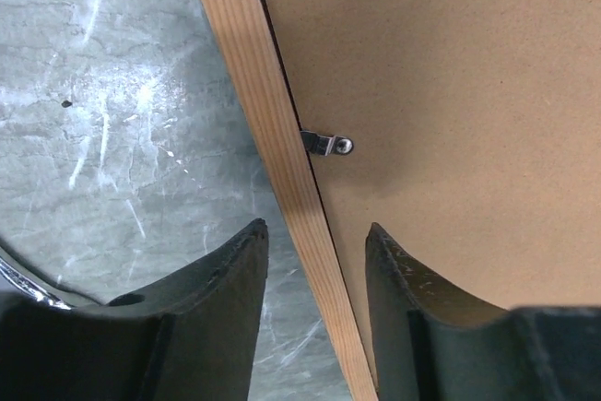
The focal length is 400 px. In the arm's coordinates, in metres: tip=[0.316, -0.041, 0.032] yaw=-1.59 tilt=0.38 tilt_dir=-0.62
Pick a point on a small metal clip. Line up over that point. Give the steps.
Small metal clip: at (322, 145)
Where the gripper would land: (314, 219)
Offset right in the picture ≈ 0.004 m
Offset up in the picture ≈ 0.027 m
Picture right, in the arm's axes = (cos(yaw), sin(yaw)) = (cos(-1.59), sin(-1.59)) = (-0.019, -1.000)
Picture up, in the arm's axes = (-sin(yaw), cos(yaw)) = (1.000, -0.019)
Move = offset right × picture right + offset up × picture up = 0.004 × (-0.019, -1.000) + 0.027 × (1.000, -0.019) = (0.027, -0.005) m
New position = tip + move = (0.316, -0.041) + (0.027, -0.005) = (0.343, -0.046) m
Distance to move = √(0.027² + (-0.005)²) = 0.027 m
Lined up before the move (within 0.02 m)? 0.027 ≥ 0.02, so no
